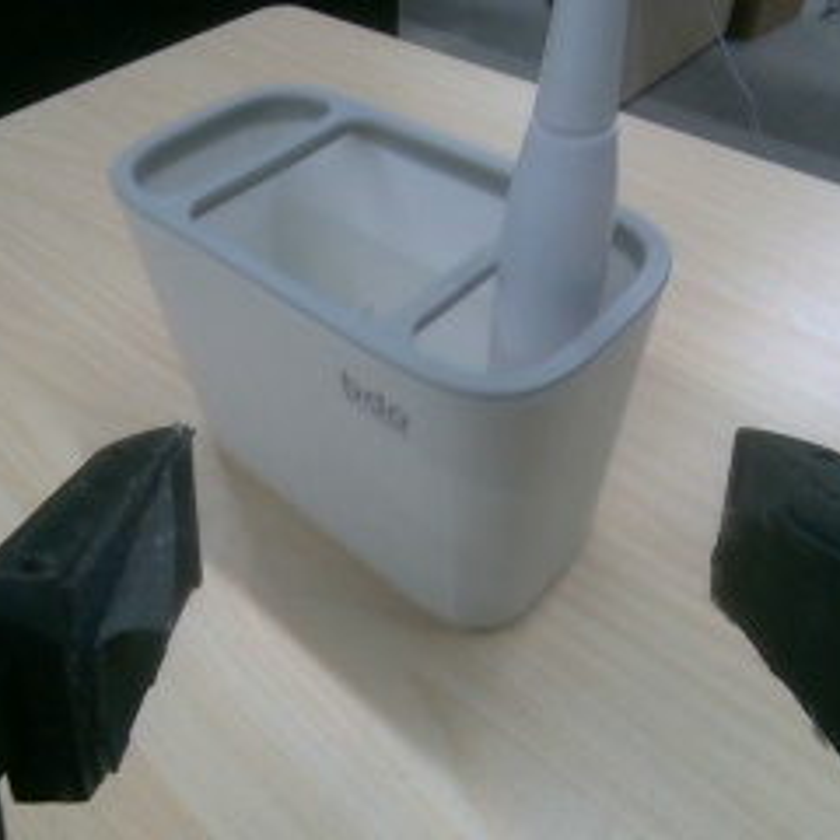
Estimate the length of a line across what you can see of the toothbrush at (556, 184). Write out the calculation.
True size ≈ 2.1 cm
Opposite edges: (511, 177), (615, 194)
Size in pixels = √((615 − 511)² + (194 − 177)²) = 105 px
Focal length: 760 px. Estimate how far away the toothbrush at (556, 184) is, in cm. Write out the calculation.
Depth = focal length × true size ÷ size in pixels = 760 × 2.1 ÷ 105 = 15.2 cm
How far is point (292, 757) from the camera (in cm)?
21.8
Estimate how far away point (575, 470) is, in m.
0.195
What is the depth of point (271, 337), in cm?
19.2
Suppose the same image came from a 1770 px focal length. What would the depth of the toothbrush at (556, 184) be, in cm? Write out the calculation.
Depth = focal length × true size ÷ size in pixels = 1770 × 2.1 ÷ 105 = 35.4 cm
